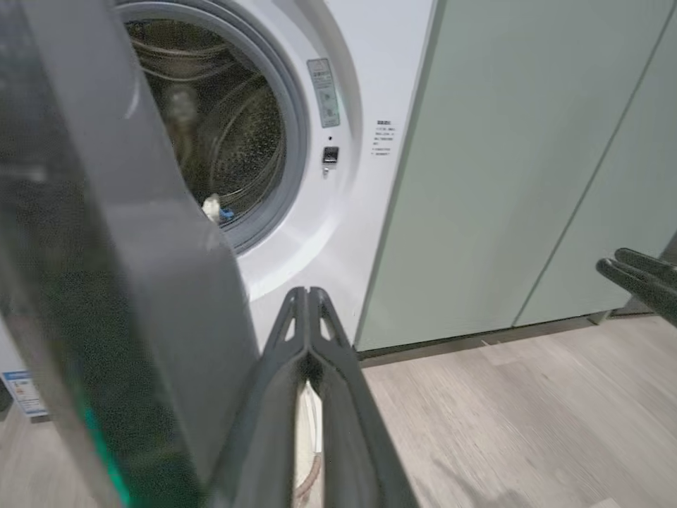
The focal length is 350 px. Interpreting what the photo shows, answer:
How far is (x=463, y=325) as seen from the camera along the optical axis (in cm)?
80.8

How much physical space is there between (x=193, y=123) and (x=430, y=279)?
21.40 inches

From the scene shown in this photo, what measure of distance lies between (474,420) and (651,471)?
35.4cm

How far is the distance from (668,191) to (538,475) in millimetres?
677

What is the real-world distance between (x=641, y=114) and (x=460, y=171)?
0.381 m

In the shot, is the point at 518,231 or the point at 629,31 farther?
the point at 518,231

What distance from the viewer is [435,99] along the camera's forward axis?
1.507 feet

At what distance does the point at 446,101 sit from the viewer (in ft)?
1.531

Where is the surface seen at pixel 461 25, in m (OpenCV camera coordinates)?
(0.148, -0.275, 0.415)

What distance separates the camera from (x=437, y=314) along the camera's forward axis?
0.746 meters

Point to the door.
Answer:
[70,247]

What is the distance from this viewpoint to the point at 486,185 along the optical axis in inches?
22.92

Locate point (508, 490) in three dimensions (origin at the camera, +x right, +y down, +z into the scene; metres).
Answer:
(0.298, 0.417, 0.628)

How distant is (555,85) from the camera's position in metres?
0.516

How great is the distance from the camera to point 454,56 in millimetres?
435

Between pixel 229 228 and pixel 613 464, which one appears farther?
pixel 613 464

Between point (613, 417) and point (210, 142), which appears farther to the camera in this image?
point (613, 417)

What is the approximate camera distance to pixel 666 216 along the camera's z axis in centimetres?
86.0
